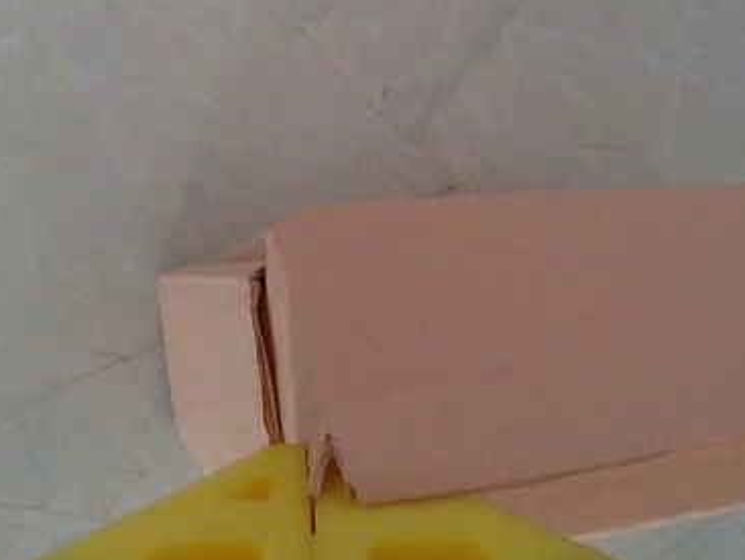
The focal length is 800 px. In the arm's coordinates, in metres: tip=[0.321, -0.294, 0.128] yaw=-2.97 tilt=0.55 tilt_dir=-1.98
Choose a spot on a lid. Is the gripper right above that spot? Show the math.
Lid: pixel (583, 332)
Going straight down, the gripper lands at: (180, 349)
Error right in the image: about 0.030 m
Error up in the image: about 0.018 m
Image right, in the arm's axes = (cos(yaw), sin(yaw)) = (cos(-2.97), sin(-2.97)) = (-0.985, -0.171)
Image up, in the arm's axes = (-sin(yaw), cos(yaw)) = (0.171, -0.985)
Move = error right * image right + error up * image up = 0.030 * (-0.985, -0.171) + 0.018 * (0.171, -0.985) = (-0.026, -0.023) m
Goal = tip + move = (0.321, -0.294) + (-0.026, -0.023) = (0.295, -0.317) m
Distance to move = sqrt((-0.026)^2 + (-0.023)^2) = 0.035 m
Lined up (within 0.02 m)? 0.035 >= 0.02, so no
